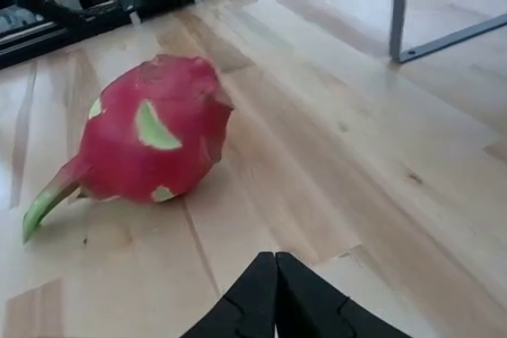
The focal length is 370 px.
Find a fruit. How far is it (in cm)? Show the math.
Pixel: (153, 136)
Opposite edges: (93, 105), (143, 202)
Span in pixels = √((143 - 93)² + (202 - 105)²) = 109 px
True span ≈ 6.9 cm
Depth = focal length · true span / span in pixels = 370 · 6.9 / 109 = 23.4 cm
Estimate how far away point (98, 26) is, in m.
0.591
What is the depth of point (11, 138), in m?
0.404
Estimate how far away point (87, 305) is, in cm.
22.5
